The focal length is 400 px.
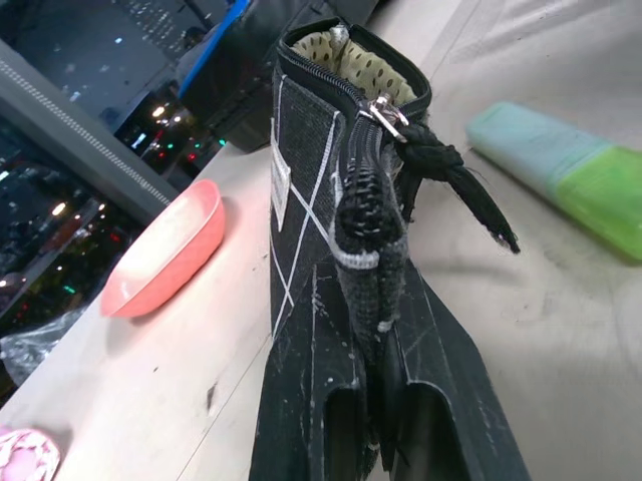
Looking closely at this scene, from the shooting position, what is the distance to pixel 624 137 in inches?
5.70

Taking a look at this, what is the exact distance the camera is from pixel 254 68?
345 mm

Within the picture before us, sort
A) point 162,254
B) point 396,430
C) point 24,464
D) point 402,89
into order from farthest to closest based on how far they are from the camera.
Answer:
point 162,254, point 24,464, point 402,89, point 396,430

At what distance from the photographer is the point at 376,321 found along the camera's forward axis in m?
0.063

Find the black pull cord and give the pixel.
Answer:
(452,184)

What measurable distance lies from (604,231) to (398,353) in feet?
0.326

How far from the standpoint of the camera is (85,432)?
0.275 meters

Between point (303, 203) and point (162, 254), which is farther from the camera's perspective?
point (162, 254)

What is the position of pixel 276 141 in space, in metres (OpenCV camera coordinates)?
(-0.016, -0.037, 0.144)

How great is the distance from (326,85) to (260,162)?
1.077 feet

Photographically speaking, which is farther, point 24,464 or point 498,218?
point 24,464

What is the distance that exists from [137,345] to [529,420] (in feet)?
0.965

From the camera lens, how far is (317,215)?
0.377 feet

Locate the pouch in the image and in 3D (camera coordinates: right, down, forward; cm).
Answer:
(306, 150), at (-0.5, -2.8, 12.0)

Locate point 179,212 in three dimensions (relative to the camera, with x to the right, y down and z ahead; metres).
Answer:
(-0.145, -0.032, 0.405)

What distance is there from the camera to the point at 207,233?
31.5cm

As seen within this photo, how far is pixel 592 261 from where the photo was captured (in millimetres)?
123

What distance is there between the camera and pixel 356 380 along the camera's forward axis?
5.8 centimetres

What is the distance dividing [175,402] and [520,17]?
321 mm
